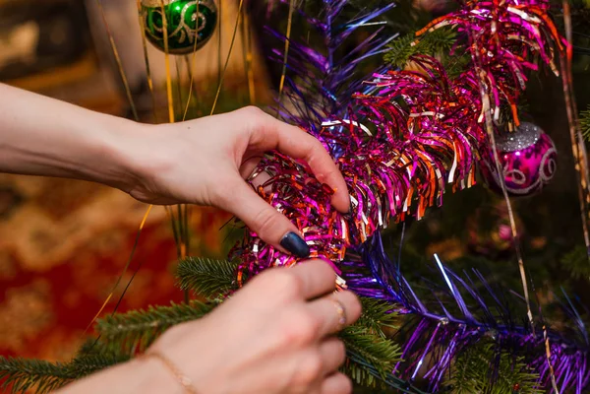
the depth at the round ornament at 521,161, in cm? -> 70.7 cm
Measure the straight-line distance from the point at 139,153 to the round ornament at 521,161. Use cm. -> 30.1 cm
The point at 244,317 — depth, in cm? -> 53.8 cm
Estimate the real-world distance between the point at 579,12 and the point at 244,317. Use cm. -> 36.3 cm
Along the viewing direction, how far away is the point at 139,153, in cm? -> 66.1 cm
Distance of the point at 579,12 from camera < 100 cm? -> yes
Depth estimate for the point at 169,188, please. Use cm. -> 66.7 cm
